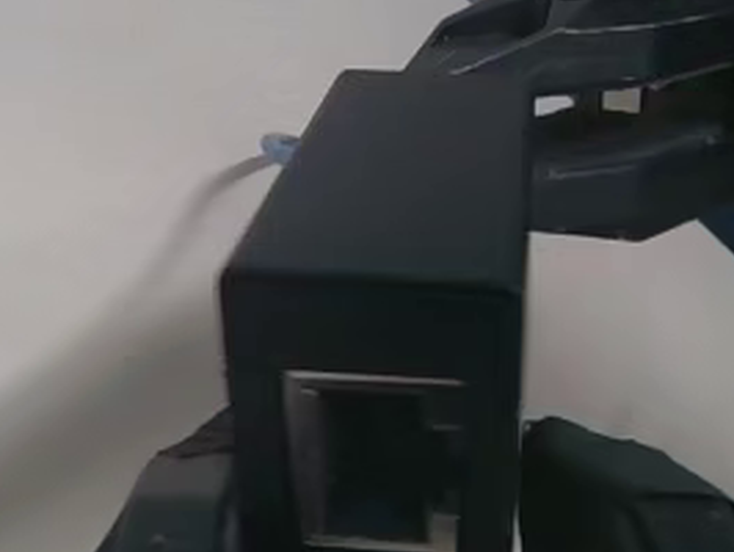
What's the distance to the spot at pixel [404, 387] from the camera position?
roughly 7.3 cm
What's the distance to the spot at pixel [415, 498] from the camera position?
roughly 7.6 cm
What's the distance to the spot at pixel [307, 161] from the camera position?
roughly 8.8 cm
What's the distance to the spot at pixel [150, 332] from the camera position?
roughly 25.9 cm
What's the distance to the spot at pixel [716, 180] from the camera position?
roughly 16.0 cm
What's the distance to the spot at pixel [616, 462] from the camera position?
roughly 8.1 cm
